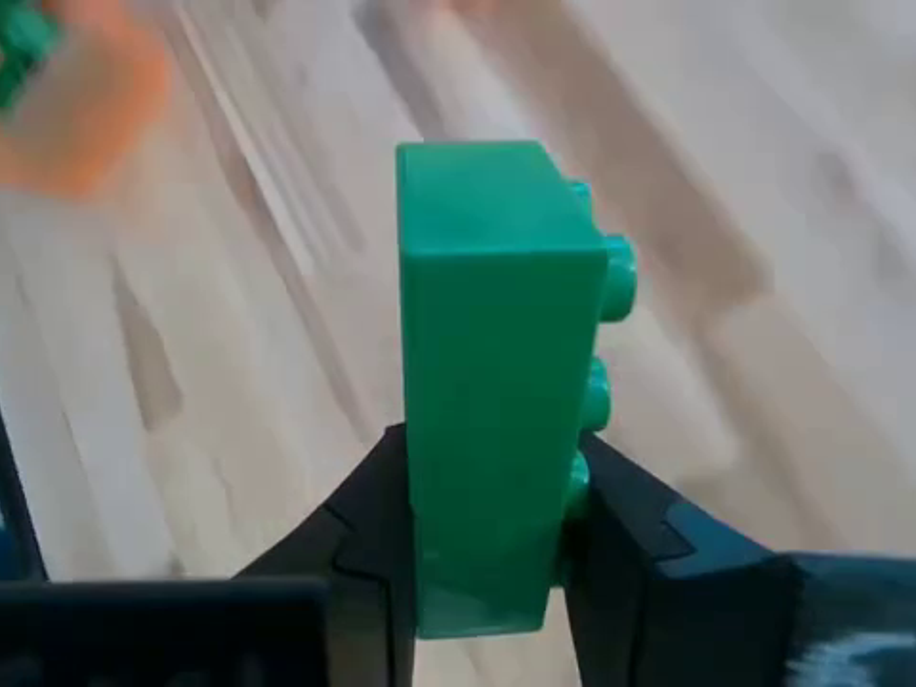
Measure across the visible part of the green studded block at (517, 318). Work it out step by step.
Actual span ~ 7.1 cm
Edge pixels: (511, 141), (530, 629)
Span in pixels = sqrt((530 - 511)**2 + (629 - 141)**2) = 488 px
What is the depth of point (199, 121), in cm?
35.5
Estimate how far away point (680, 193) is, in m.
0.254
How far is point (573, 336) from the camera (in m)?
0.066
